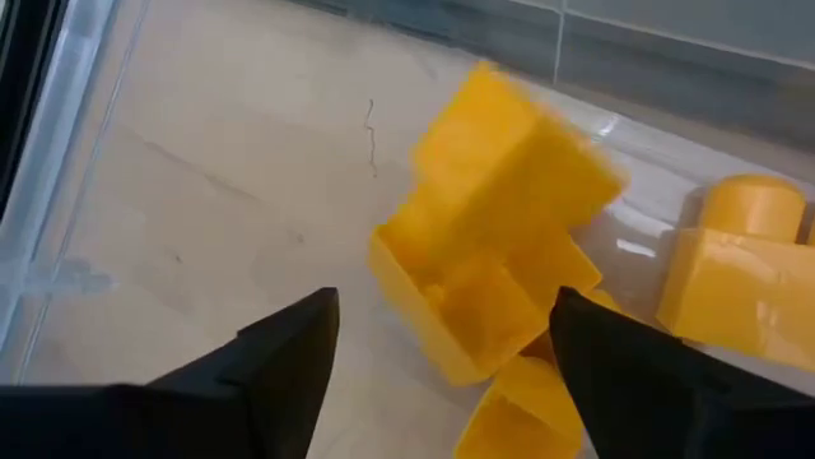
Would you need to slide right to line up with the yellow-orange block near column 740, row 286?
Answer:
yes
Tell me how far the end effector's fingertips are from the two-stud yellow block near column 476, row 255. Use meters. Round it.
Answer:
0.04m
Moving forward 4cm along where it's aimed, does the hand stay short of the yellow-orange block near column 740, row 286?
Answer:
no
